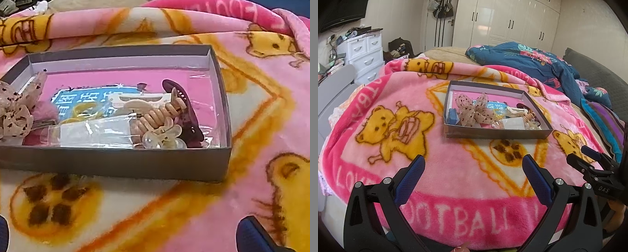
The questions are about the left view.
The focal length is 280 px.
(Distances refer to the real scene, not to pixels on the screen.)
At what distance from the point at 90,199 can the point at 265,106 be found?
234 millimetres

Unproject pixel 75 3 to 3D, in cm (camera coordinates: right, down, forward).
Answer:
(-29.0, -46.9, 97.2)

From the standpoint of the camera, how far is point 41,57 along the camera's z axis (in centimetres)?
43.8

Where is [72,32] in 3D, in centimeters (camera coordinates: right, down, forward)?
(-15.8, -18.7, 52.2)

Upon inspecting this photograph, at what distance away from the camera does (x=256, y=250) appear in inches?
3.63

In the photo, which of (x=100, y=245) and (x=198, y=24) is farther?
(x=198, y=24)

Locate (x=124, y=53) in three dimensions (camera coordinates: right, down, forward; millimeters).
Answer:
(-45, -112, 425)

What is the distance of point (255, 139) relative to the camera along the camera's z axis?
29.2cm

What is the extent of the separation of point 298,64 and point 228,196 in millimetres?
283

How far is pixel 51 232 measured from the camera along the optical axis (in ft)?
0.68

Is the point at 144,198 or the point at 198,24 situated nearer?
the point at 144,198

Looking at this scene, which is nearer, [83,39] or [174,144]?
[174,144]

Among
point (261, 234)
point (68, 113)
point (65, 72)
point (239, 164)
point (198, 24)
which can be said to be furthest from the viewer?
point (198, 24)

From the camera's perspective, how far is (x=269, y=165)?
0.26 meters

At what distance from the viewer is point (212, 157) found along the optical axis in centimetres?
23.4

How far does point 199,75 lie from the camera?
0.40 meters

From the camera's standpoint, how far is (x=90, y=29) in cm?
52.0

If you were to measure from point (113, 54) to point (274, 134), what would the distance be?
0.870 feet

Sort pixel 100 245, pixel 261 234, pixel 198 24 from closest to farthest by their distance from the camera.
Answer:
pixel 261 234 < pixel 100 245 < pixel 198 24

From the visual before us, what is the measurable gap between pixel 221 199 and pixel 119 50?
0.28 metres

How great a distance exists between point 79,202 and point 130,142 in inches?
2.96

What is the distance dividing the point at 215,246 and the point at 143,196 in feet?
0.26

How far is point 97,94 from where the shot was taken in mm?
373
